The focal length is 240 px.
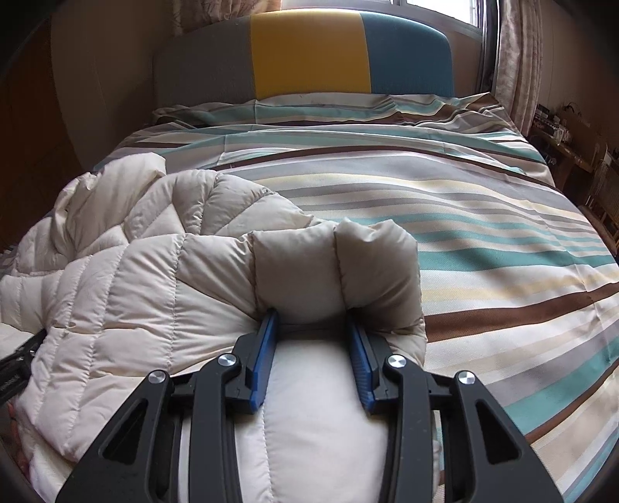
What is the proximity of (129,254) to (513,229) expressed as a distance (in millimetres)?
314

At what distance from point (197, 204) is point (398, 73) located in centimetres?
84.7

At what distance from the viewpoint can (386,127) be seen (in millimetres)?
454

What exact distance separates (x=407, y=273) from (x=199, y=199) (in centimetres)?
14.3

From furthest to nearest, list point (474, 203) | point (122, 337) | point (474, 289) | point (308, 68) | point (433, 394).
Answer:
1. point (308, 68)
2. point (474, 203)
3. point (474, 289)
4. point (122, 337)
5. point (433, 394)

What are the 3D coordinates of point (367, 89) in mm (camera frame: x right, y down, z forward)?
(195, -561, 641)

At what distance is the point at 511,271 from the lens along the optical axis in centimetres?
14.2

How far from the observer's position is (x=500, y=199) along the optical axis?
197 millimetres

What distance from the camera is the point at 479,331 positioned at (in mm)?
117

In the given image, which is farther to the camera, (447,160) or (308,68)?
(308,68)

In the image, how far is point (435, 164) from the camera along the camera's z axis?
0.228 m

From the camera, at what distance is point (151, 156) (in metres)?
0.203

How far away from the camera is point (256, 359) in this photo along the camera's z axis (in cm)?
7.8

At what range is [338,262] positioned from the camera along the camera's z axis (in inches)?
3.91

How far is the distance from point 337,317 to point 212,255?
0.068m

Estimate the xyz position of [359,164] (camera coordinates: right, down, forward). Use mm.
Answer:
(52, -96, 232)

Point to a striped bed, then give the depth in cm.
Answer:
[484, 240], 16.3 cm

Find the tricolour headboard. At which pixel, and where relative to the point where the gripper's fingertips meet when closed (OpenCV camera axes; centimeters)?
[310, 54], offset (0.1, -68.3, 43.2)

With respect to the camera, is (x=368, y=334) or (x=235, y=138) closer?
(x=368, y=334)
